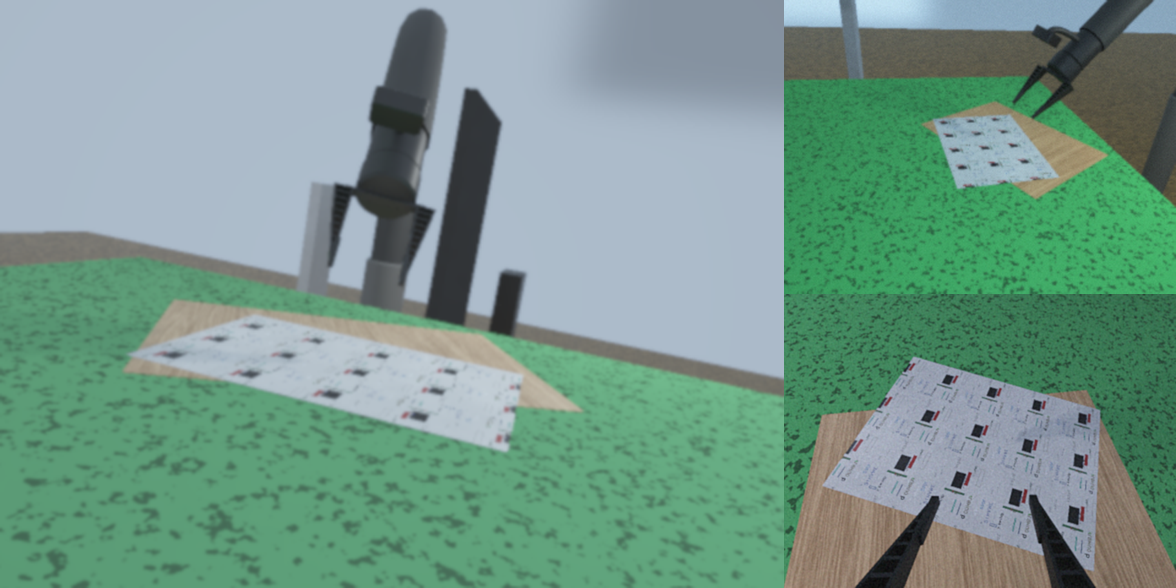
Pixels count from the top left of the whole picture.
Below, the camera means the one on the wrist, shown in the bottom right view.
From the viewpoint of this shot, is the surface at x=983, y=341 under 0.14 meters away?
No.
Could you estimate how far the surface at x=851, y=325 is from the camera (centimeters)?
34.2 centimeters.
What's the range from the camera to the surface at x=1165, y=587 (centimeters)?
18.0 centimeters.
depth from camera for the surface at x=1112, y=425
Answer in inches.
10.5 inches.
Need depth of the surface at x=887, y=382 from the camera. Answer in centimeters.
29.0 centimeters.
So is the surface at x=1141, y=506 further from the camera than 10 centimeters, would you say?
Yes.
